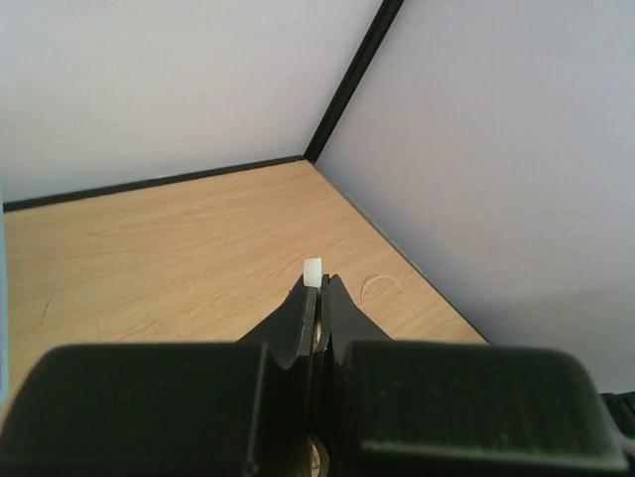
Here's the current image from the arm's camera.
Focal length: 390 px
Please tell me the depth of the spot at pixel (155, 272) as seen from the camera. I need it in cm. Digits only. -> 56.3
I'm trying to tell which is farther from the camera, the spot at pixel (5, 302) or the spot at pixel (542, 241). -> spot at pixel (542, 241)
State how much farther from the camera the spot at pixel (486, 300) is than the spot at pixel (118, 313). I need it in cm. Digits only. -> 34.3
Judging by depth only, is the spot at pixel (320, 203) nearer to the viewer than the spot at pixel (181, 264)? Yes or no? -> no
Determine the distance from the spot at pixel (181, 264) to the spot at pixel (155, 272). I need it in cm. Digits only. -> 4.2
